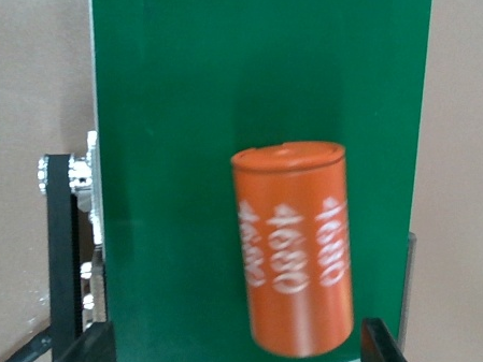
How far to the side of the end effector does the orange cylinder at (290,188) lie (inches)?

right: 0.8 inches

